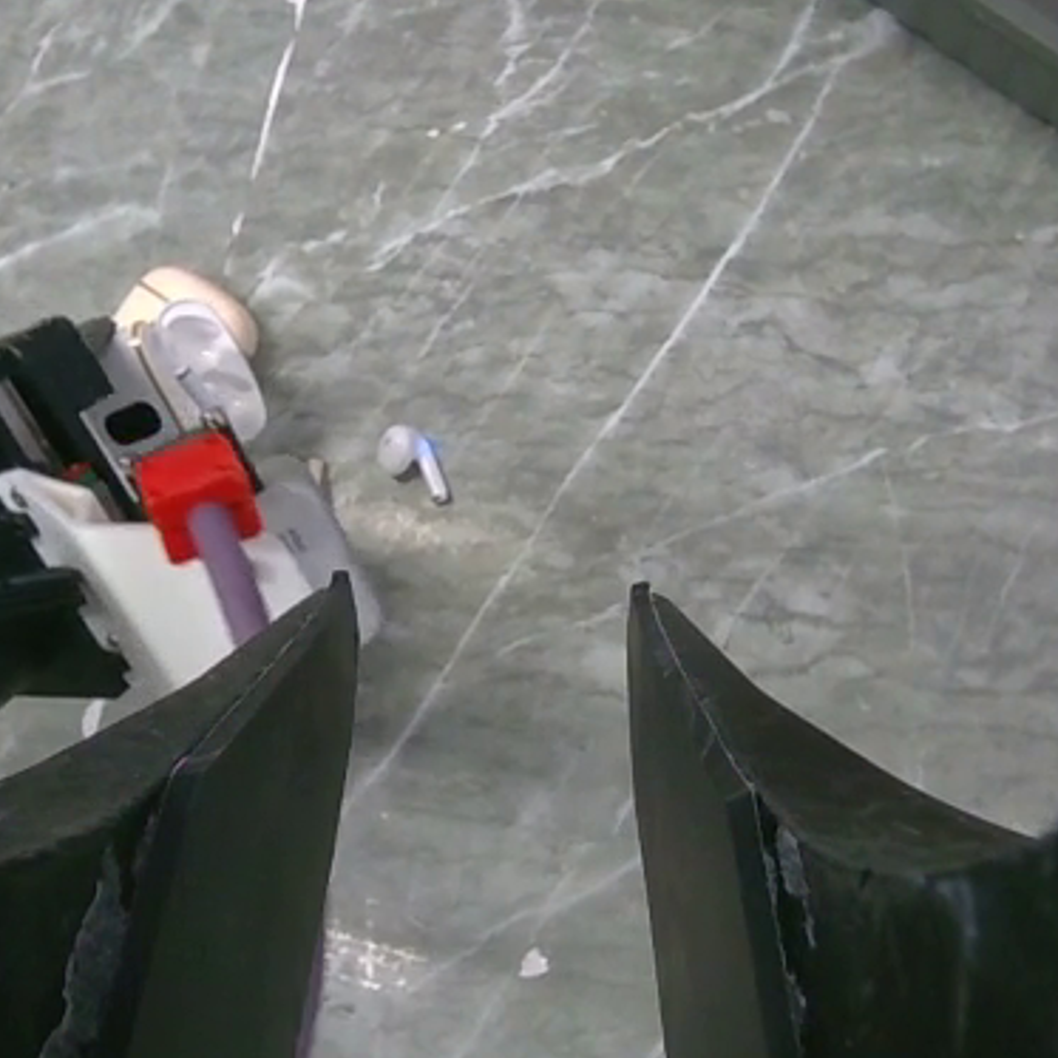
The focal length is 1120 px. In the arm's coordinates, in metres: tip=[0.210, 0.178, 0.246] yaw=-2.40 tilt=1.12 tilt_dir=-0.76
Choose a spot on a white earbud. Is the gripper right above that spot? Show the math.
White earbud: pixel (407, 455)
Going straight down, the gripper lands at: (629, 698)
Gap right in the image ≈ -0.076 m
Gap up in the image ≈ 0.084 m
Image right, in the arm's axes = (cos(yaw), sin(yaw)) = (cos(-2.40), sin(-2.40)) = (-0.737, -0.675)
Image up, in the arm's axes = (-sin(yaw), cos(yaw)) = (0.675, -0.737)
Move = gap right * image right + gap up * image up = -0.076 * (-0.737, -0.675) + 0.084 * (0.675, -0.737) = (0.113, -0.011) m
Goal = tip + move = (0.210, 0.178) + (0.113, -0.011) = (0.323, 0.167) m
Distance to move = sqrt(0.113^2 + (-0.011)^2) = 0.114 m
Lined up (within 0.02 m)? 0.114 >= 0.02, so no
